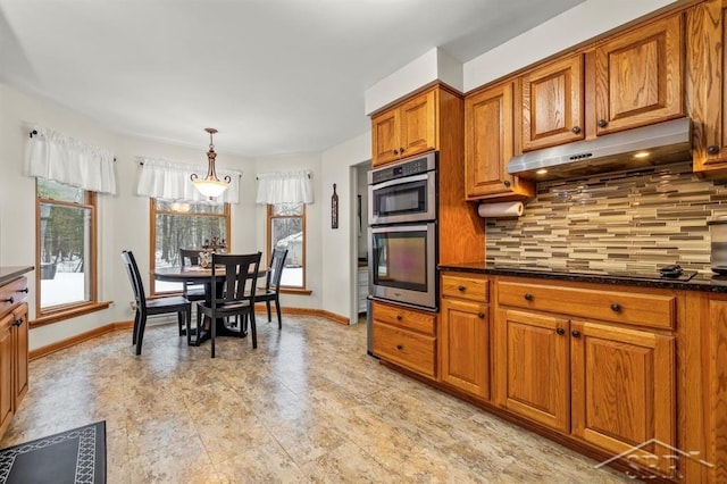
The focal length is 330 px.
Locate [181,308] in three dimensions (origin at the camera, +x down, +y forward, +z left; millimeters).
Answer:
(697, 3449, 1912)

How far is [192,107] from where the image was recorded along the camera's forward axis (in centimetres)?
340

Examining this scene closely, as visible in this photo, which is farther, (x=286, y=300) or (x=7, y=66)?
(x=286, y=300)

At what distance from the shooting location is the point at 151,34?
223 centimetres

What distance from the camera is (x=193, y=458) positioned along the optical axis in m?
1.70

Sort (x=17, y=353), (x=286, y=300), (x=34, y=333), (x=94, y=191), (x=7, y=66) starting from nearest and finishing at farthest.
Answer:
(x=17, y=353), (x=7, y=66), (x=34, y=333), (x=94, y=191), (x=286, y=300)

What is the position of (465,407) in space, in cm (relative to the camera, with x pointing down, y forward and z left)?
(111, 221, -68)

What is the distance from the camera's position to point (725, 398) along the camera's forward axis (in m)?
1.31

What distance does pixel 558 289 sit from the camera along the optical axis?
1756 mm

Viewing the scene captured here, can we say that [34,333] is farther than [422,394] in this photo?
Yes

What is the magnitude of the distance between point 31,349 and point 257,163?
3530mm

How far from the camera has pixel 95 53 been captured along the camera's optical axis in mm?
2453

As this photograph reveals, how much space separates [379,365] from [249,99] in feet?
9.29

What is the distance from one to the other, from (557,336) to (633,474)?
649 millimetres

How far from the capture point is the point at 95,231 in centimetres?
393

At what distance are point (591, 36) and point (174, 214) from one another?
493cm

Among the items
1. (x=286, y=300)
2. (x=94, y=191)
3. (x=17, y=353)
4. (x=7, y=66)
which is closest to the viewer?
(x=17, y=353)

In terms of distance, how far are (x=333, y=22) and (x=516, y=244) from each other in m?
2.05

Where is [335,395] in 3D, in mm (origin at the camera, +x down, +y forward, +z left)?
(1111, 2375, 201)

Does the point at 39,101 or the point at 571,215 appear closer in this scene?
the point at 571,215

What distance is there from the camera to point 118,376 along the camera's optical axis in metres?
2.72

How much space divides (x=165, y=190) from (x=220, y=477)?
3977 millimetres

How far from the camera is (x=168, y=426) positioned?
199 cm
